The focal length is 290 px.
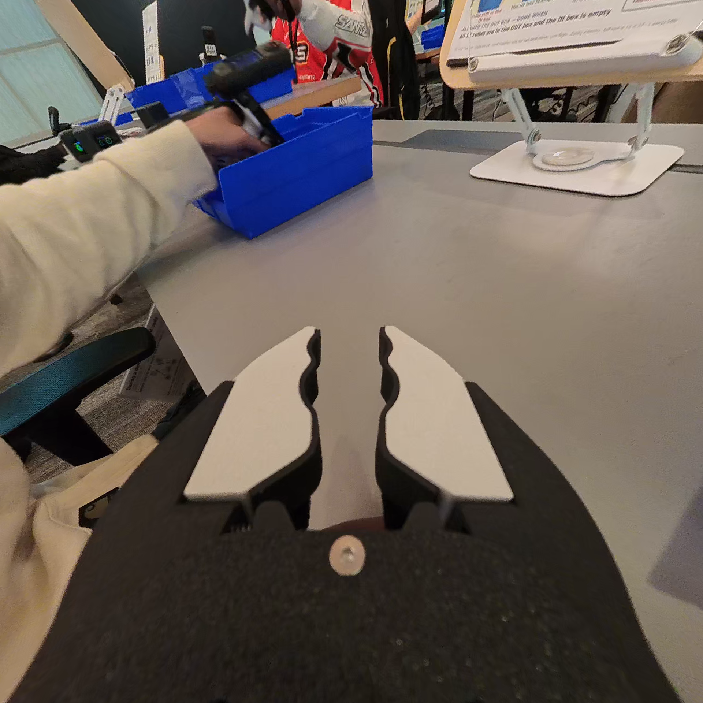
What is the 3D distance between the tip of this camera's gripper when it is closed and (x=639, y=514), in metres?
0.173

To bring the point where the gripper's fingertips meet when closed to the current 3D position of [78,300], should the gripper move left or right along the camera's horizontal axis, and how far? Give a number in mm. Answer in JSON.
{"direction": "left", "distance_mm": 339}

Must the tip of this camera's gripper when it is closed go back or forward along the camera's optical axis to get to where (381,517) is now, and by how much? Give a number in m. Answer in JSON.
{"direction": "forward", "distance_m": 0.027}

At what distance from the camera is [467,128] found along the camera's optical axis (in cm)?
64.0

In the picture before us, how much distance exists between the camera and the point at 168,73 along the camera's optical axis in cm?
283.8

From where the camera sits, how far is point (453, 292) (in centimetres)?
29.2

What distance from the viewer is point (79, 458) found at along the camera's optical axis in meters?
0.420

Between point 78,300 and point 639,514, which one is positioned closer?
point 639,514

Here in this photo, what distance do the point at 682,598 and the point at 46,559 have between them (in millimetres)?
385

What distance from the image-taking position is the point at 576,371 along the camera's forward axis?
0.684ft

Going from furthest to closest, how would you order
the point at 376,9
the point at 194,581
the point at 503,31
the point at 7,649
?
the point at 376,9 → the point at 503,31 → the point at 7,649 → the point at 194,581

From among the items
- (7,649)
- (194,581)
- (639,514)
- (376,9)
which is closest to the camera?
(194,581)

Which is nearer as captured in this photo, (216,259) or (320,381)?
(320,381)

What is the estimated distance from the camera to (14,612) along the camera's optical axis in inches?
7.56

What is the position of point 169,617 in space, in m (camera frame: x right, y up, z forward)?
(-0.026, -0.038, 0.043)

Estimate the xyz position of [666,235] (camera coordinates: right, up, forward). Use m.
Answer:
(0.307, 0.113, 0.287)

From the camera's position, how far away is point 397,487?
0.072 m

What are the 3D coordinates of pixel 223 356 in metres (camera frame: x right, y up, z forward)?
(-0.126, -0.005, 0.291)

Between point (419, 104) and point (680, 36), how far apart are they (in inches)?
60.76

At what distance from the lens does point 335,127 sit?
0.448 m

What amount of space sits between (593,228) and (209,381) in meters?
0.424

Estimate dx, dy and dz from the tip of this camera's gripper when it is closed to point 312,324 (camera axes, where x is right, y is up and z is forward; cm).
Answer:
(-3.9, 1.8, 15.6)

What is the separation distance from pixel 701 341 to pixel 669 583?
0.551 feet

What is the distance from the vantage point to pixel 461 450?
2.82 inches

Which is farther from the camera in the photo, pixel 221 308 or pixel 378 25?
pixel 378 25

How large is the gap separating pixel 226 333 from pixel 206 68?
840 millimetres

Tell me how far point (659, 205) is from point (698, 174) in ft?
0.300
